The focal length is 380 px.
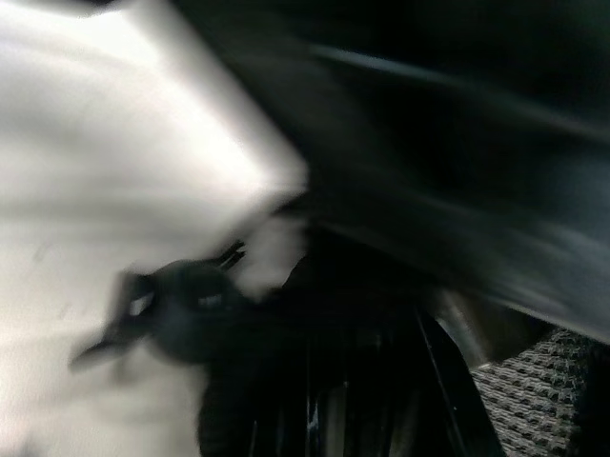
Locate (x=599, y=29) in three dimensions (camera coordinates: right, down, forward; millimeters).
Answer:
(101, -69, 125)

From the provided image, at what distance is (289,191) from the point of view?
13.2 centimetres

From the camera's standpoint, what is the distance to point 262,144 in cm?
13.4

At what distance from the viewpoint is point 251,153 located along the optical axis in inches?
5.17

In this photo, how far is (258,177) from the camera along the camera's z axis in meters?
0.129

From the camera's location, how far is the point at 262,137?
0.135 m

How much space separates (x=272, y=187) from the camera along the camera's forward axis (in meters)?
0.130

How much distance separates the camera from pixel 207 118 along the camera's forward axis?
130mm

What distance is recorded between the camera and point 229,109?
13.3 cm

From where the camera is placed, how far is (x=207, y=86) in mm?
131
